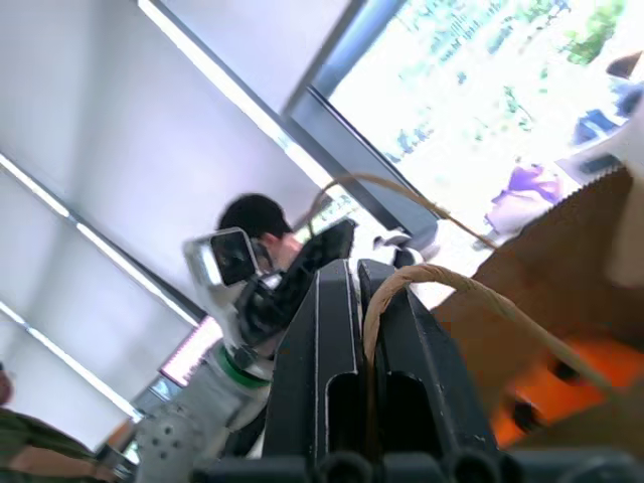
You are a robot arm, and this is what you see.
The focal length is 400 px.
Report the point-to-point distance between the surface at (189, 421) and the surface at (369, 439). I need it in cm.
Just about 27.2 centimeters.
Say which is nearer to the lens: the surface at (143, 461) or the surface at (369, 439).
The closer one is the surface at (369, 439).
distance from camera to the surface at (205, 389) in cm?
Looks like 29.8 centimeters.
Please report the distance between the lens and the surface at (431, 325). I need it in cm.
It's 7.0 centimeters away.
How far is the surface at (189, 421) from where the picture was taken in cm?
I'd estimate 29.1 centimeters.
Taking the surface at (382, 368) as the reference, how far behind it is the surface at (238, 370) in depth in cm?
The surface at (238, 370) is farther by 22.7 centimeters.
